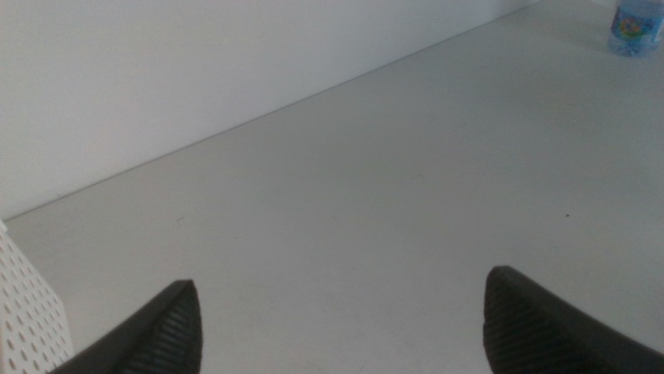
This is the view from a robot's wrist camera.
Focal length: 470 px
Q: Work out how far the perforated bin wall @ (25,311) is from the camera's viewpoint. [centimeters] A rough figure will do. Leave out the unit.
A: 37
Q: Order point (261,219) and point (613,311) by distance to the camera: which is closest?
A: point (613,311)
Q: How far away does point (175,31) sit from the point where this was shot, in centimeters? A rough figure will do. Leave out the unit.
A: 52
Q: how far away is point (626,238) from the perforated bin wall @ (25,311)
[centimeters] A rough figure will do. Leave out the unit.
A: 53
Q: Work out whether point (109,336) or point (287,115) is the more distant one.
A: point (287,115)
Q: How much distance separates the camera from point (626,238), in centimeters? A rough figure will do. Leave out the unit.
A: 45
Q: What's the camera depth reading for point (259,355), in centimeters? A rough figure will do. Leave out the unit.
A: 42
